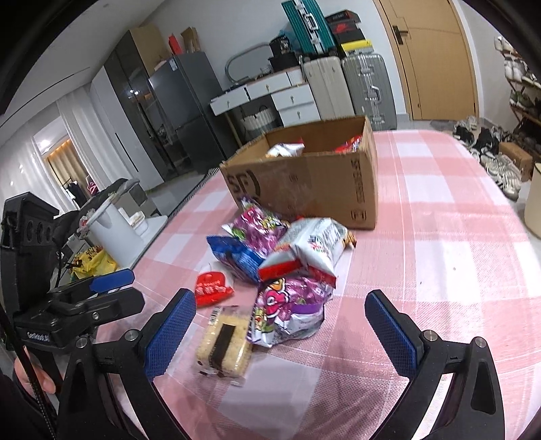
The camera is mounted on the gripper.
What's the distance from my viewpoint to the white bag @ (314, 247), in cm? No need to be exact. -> Depth: 21 cm.
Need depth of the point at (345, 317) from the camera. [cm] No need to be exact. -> Roughly 20 cm.
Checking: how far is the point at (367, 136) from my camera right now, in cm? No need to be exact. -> I'd say 24 cm.
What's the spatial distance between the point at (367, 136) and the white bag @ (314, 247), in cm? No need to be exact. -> The distance is about 17 cm.
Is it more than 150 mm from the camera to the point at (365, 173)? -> yes
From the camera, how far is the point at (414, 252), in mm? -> Roughly 222 mm from the viewpoint.
